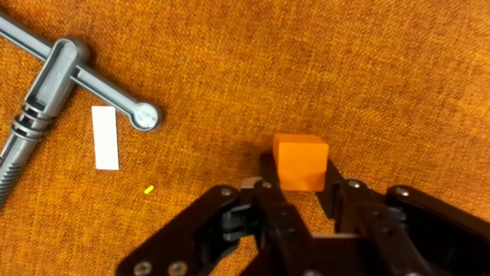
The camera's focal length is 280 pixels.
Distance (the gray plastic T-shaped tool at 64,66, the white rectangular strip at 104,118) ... 33 mm.
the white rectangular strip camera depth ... 162 mm.
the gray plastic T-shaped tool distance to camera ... 148 mm.
